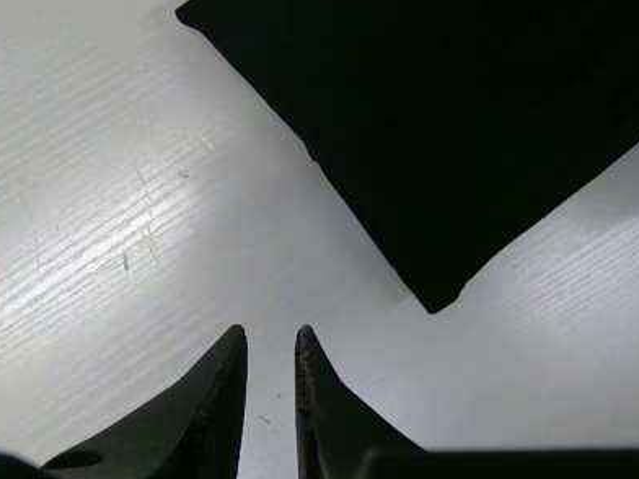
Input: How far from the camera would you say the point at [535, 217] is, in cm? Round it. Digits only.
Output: 32
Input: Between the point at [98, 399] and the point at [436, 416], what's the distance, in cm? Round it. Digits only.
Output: 17
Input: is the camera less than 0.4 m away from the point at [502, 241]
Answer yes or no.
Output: yes
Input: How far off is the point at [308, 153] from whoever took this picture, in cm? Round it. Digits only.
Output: 30
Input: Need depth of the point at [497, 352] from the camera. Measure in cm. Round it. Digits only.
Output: 33
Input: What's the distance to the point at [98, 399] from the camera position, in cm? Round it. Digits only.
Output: 30
